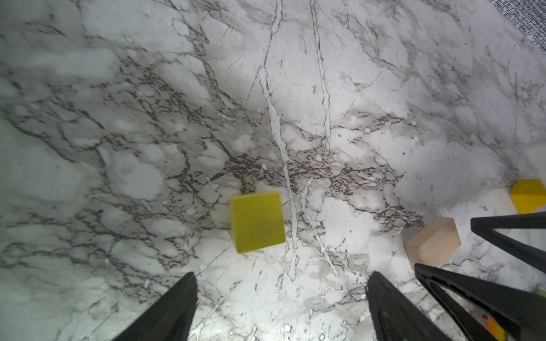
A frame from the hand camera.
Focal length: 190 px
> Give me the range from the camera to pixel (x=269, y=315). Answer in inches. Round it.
about 6 in
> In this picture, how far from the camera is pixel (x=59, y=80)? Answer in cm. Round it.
about 11 cm
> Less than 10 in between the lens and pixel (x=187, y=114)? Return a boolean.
true
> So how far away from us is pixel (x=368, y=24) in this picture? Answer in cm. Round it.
about 19 cm
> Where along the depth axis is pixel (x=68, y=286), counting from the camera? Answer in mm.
about 104 mm
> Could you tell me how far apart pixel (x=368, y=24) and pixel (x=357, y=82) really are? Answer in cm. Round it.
about 6 cm
